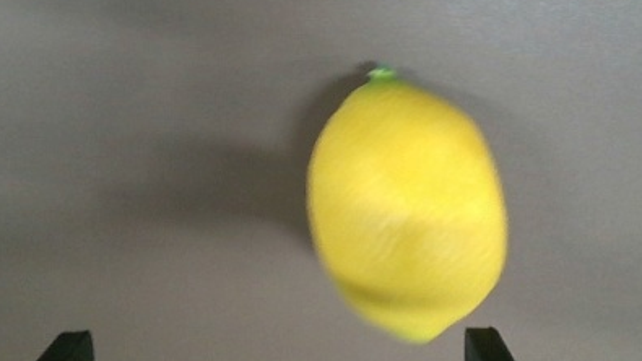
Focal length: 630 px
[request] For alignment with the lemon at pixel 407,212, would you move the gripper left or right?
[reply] right
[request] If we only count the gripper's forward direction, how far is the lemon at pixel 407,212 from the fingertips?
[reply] 1.9 cm
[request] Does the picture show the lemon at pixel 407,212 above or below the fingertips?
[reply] above
